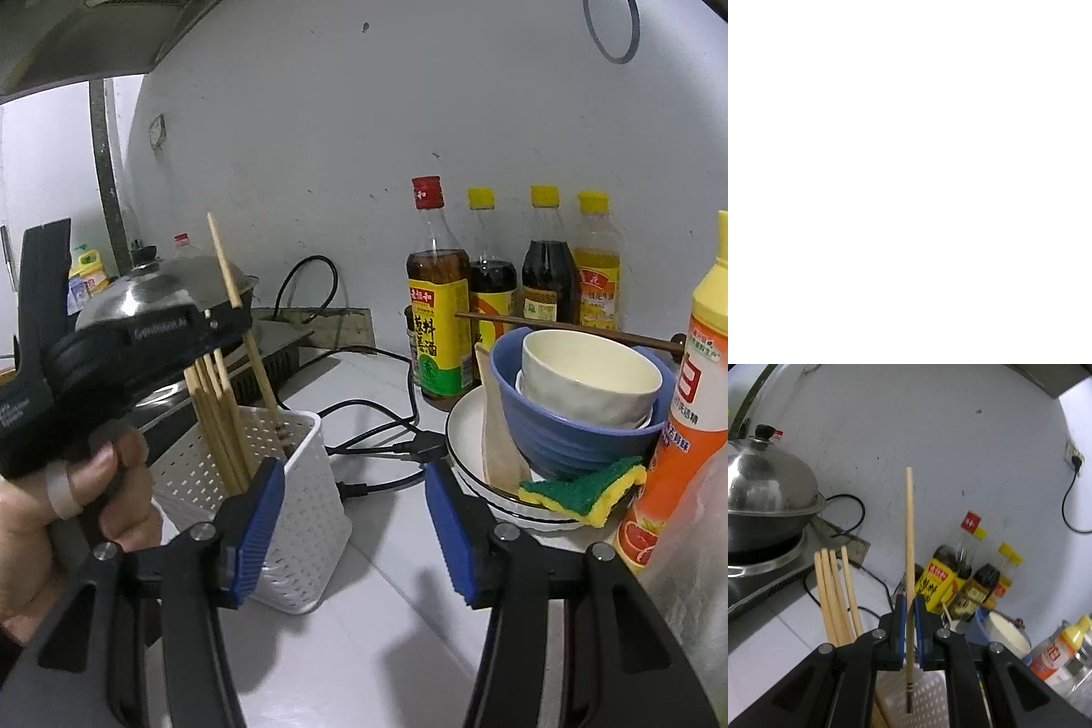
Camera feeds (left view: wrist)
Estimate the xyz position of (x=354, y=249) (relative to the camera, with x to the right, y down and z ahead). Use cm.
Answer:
(-1.5, -18.3, 52.9)

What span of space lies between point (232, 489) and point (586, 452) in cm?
24.1

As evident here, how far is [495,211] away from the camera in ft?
1.24

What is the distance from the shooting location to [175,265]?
0.41 metres

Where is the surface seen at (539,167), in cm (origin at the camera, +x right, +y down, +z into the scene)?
(20.9, -23.4, 31.9)

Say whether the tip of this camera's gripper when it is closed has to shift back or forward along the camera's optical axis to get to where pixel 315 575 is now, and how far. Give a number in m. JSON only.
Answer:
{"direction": "forward", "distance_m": 0.072}

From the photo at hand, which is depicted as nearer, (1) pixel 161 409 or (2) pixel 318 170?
(1) pixel 161 409

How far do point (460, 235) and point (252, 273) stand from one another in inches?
18.14

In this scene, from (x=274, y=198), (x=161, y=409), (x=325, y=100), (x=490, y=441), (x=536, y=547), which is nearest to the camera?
(x=536, y=547)

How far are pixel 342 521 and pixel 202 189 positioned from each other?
0.78m

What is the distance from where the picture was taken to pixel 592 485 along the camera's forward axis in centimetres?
16.5

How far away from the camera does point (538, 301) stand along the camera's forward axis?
0.32m

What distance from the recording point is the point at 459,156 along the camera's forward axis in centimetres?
36.8

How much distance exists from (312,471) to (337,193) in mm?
448

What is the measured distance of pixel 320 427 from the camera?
8.32 inches

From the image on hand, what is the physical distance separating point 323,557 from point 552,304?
12.35 inches

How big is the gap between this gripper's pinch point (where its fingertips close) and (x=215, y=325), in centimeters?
12.7

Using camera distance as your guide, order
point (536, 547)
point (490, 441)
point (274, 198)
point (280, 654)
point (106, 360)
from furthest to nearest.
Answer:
point (274, 198) → point (490, 441) → point (280, 654) → point (106, 360) → point (536, 547)

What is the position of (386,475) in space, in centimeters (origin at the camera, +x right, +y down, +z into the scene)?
(2.3, 10.8, 32.2)

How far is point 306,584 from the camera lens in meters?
0.19

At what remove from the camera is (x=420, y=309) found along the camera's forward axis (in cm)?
36.4

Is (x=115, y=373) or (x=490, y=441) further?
(x=490, y=441)

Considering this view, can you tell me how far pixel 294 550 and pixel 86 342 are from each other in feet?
0.53

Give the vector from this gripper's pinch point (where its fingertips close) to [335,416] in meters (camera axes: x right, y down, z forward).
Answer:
(-0.034, 0.026, 0.305)

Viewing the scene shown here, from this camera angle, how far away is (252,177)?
57.3 centimetres

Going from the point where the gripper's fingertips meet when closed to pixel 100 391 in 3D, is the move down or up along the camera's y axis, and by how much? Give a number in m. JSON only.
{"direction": "up", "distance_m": 0.030}

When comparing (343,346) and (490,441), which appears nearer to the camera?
(490,441)
